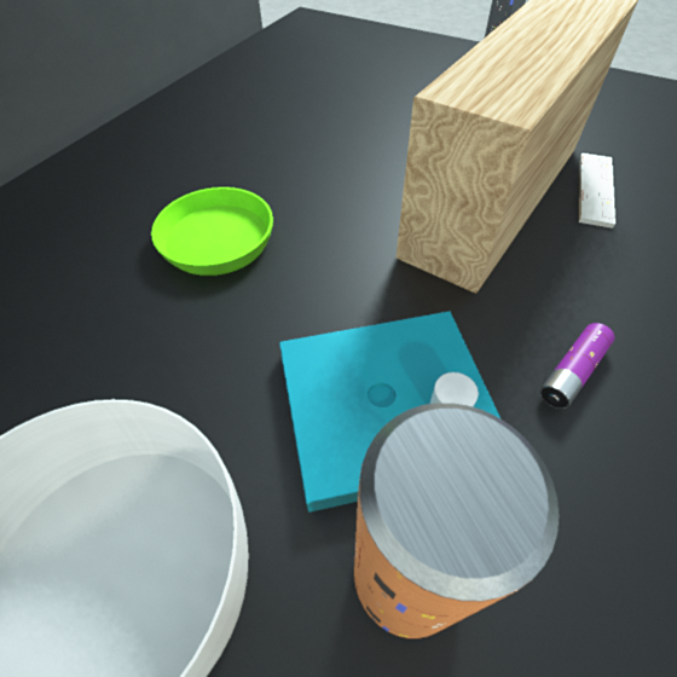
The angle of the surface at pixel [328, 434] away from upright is 90 degrees.
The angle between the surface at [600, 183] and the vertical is 90 degrees.
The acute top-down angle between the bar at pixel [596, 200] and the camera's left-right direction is 72 degrees.
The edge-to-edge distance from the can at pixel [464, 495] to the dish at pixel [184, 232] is 213 mm.
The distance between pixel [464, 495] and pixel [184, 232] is 336 mm.
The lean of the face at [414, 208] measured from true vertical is 0 degrees.
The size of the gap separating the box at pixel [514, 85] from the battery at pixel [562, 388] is 75 mm.
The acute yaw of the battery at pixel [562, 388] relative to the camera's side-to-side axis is 48 degrees.
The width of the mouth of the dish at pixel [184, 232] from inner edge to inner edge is 93 mm.
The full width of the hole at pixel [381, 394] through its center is 17 mm.
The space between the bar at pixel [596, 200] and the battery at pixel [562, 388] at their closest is 126 mm.
